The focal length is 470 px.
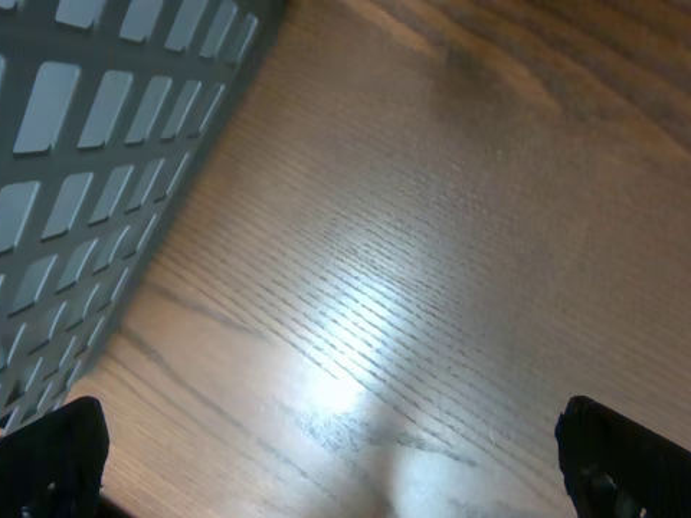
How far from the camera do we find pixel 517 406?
25.1 centimetres

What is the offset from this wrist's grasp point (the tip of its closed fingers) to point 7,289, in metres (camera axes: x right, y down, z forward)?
(-0.111, -0.024, 0.059)

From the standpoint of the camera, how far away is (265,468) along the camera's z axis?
0.30m

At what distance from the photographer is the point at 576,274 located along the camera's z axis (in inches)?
9.00

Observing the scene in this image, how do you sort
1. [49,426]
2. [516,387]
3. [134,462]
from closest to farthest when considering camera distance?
[49,426] < [516,387] < [134,462]

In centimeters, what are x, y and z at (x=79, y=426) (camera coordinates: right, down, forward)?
(-5.2, 3.3, 8.8)

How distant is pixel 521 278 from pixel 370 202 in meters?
0.09

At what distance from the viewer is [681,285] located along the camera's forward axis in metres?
0.22

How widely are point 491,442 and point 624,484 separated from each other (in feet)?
0.67

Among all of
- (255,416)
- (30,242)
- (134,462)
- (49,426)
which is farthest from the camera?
(134,462)

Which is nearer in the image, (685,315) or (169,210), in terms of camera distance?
(685,315)

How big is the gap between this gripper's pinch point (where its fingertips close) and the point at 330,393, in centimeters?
19.0

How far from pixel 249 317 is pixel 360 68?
0.504ft

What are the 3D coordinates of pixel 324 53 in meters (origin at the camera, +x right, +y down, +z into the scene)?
(-0.011, -0.103, 0.235)

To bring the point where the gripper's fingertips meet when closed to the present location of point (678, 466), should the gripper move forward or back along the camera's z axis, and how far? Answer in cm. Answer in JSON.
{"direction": "back", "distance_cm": 2.9}

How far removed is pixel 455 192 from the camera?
234 mm

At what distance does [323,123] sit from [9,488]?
0.21 metres

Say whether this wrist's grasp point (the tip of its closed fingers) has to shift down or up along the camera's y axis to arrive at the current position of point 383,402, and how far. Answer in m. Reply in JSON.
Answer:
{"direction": "down", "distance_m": 0.049}

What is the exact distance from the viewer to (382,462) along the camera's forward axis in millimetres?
281

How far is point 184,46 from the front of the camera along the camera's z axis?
0.517 ft

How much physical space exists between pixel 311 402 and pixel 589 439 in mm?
219

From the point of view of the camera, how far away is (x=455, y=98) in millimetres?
225

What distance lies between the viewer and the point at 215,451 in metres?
0.31

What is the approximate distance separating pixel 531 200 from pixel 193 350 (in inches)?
8.61

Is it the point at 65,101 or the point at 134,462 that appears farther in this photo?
the point at 134,462

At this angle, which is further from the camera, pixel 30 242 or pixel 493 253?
pixel 493 253

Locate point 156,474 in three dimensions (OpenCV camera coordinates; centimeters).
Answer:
(-13.8, 15.7, 33.3)
